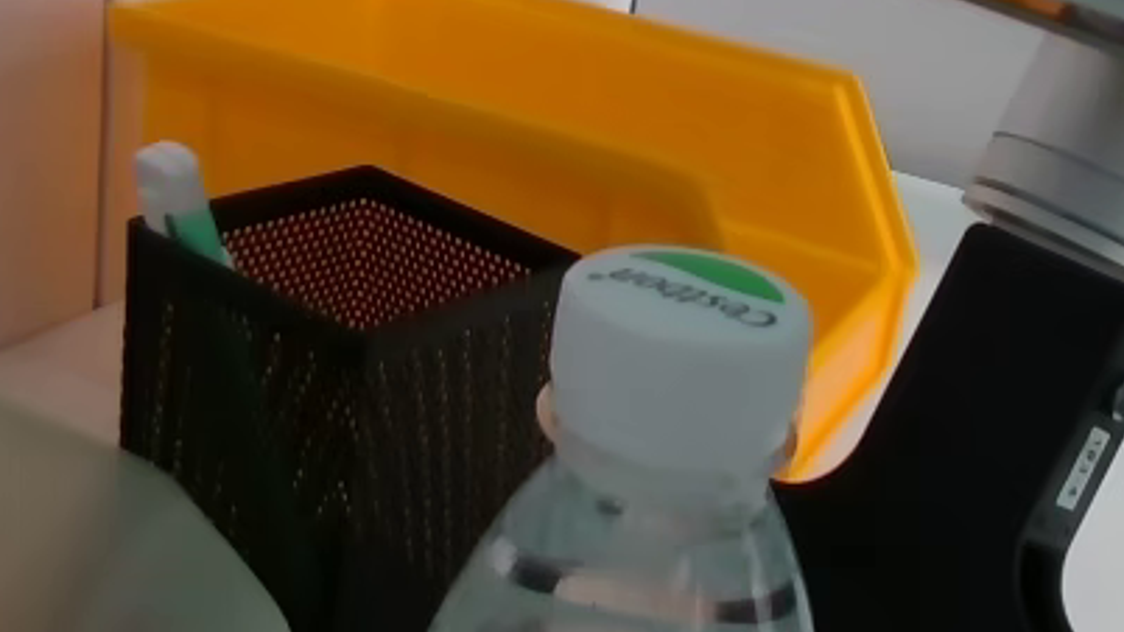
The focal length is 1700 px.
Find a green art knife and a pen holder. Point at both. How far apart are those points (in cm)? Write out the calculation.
Green art knife: pixel (177, 199), depth ~ 35.8 cm
Pen holder: pixel (331, 404), depth ~ 34.8 cm
Difference in the image plane ~ 5.4 cm
Depth difference = 35.8 - 34.8 = 1.0 cm
Straight-line distance = sqrt(difference in the image plane**2 + depth difference**2) = sqrt(5.4**2 + 1.0**2) = 5.5 cm
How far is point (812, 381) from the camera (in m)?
0.48
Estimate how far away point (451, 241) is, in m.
0.41
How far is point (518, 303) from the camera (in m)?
0.38
